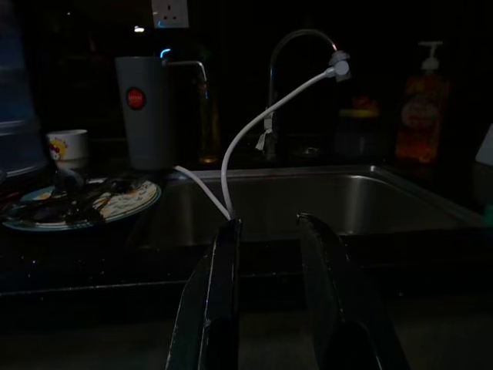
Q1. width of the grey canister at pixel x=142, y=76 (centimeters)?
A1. Close to 9.9 centimeters.

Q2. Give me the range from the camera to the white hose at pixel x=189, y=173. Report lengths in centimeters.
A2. Its depth is about 71.7 centimeters.

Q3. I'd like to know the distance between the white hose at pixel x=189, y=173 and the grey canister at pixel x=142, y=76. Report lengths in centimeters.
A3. About 22.8 centimeters.

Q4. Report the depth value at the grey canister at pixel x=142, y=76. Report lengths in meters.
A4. It's 0.624 meters away.

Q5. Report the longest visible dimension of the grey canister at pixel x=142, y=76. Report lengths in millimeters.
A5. About 231 millimeters, I think.

